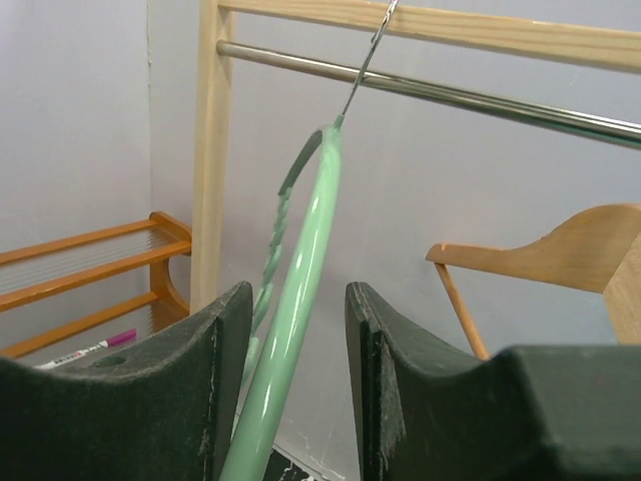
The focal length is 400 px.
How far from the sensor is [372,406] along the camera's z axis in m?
0.106

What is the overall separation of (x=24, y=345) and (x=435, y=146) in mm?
571

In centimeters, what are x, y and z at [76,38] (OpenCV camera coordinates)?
(-29.9, -25.1, 47.6)

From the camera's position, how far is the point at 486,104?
187 millimetres

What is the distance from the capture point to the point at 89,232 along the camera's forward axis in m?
0.526

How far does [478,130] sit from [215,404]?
1.192 feet

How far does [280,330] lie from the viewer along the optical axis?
11.1cm

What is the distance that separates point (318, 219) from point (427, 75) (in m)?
0.319

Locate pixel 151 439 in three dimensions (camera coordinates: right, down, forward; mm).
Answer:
(-27, 31, 62)

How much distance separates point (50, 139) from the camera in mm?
491

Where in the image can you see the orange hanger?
(562,246)

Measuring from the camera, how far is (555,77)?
0.336 m

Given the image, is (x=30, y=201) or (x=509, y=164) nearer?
(x=509, y=164)

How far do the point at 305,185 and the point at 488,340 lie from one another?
0.278 meters

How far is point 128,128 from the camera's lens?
0.570m

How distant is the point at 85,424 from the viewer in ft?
0.160

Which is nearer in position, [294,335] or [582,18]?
[294,335]

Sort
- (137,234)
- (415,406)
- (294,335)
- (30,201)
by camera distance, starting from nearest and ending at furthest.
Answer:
(415,406)
(294,335)
(30,201)
(137,234)
